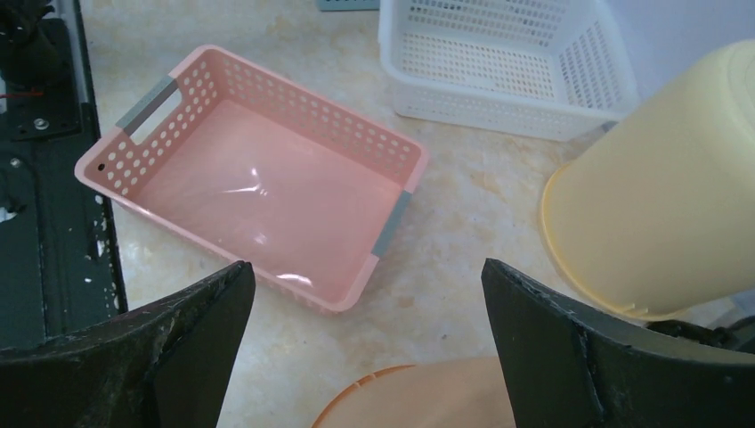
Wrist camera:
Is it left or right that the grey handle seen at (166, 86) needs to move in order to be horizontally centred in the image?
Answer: right
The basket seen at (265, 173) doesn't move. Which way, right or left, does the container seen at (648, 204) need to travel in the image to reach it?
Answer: left
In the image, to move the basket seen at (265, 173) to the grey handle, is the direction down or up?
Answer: up
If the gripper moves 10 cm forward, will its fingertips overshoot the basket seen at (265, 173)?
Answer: no
